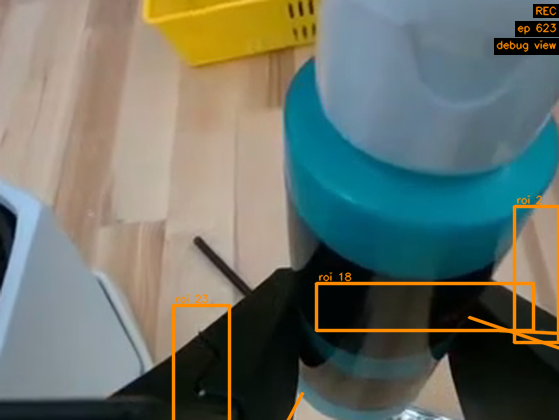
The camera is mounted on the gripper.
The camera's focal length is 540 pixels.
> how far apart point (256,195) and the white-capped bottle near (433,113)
30.0 centimetres
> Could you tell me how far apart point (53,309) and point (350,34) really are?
18.2 centimetres
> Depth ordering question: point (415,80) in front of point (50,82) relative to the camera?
Yes
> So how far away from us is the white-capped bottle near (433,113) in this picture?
4.8 centimetres
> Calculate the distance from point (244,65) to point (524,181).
37.1 centimetres
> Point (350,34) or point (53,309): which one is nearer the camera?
Point (350,34)
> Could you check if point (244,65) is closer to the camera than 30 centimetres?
No
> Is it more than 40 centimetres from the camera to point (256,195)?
No
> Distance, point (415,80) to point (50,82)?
44.2 centimetres
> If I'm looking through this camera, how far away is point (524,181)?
5.6 centimetres
